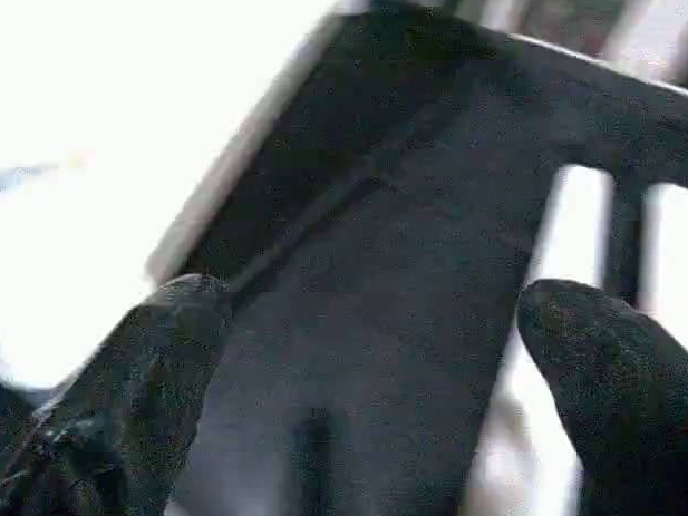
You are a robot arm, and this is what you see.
1. Along the camera's optical axis, how much farther is the spot at (x=408, y=503) than the spot at (x=124, y=448), in millimeters?
111
2. What is the distance between the spot at (x=302, y=505) and the spot at (x=408, y=503), measured point to point, in millimeters?
41
3. If I drew a straight line from the spot at (x=517, y=271) to the spot at (x=124, y=448), how long would it be, in millimeters?
242
4. Say how far the spot at (x=217, y=496) is from the spot at (x=303, y=204). Answer in millimeters.
177
5. Could you figure out which of the spot at (x=303, y=204) and the spot at (x=302, y=505) is farther away?
spot at (x=303, y=204)
6. I'd like the distance from the camera to the spot at (x=217, y=496). Answer in millimeters.
167
7. How far is the spot at (x=398, y=283) from where the picture was taken, in millimeters?
249
